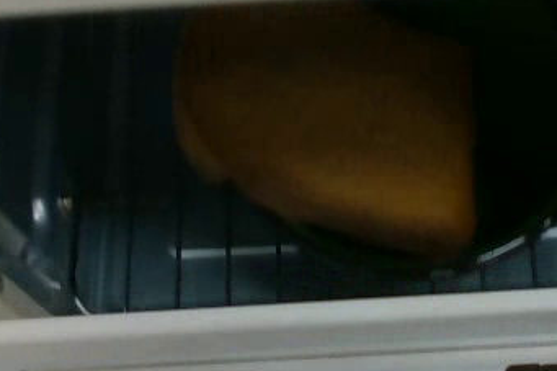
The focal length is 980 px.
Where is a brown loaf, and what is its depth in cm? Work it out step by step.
Position in the image: (327, 107)
Edges: (174, 72), (471, 151)
Apparent size = √((471 - 174)² + (151 - 72)²) = 307 px
True size ≈ 13.3 cm
Depth = focal length · true size / apparent size = 980 · 13.3 / 307 = 42.5 cm
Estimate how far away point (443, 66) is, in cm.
44.2
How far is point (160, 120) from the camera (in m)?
0.534
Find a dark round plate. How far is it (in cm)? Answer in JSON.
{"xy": [538, 82], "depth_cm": 43.7}
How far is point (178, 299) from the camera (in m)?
0.496
